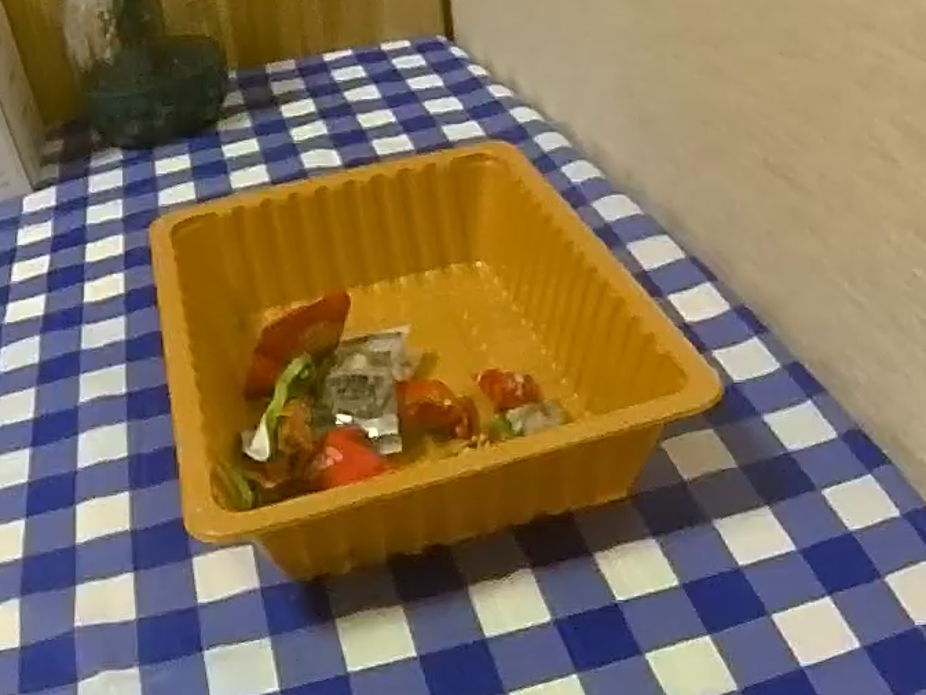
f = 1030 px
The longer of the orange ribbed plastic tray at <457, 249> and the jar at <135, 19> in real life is the orange ribbed plastic tray.
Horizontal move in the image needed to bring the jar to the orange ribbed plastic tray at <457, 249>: right.
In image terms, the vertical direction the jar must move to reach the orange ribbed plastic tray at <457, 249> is down.
